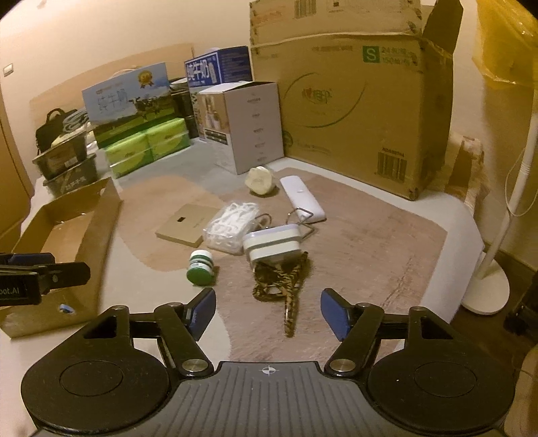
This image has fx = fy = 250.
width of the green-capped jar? 3.2 cm
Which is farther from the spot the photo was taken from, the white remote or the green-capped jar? The white remote
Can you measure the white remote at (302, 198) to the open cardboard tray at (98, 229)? 34.0 cm
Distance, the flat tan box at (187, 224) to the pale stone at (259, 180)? 14.5 cm
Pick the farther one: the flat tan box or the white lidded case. The flat tan box
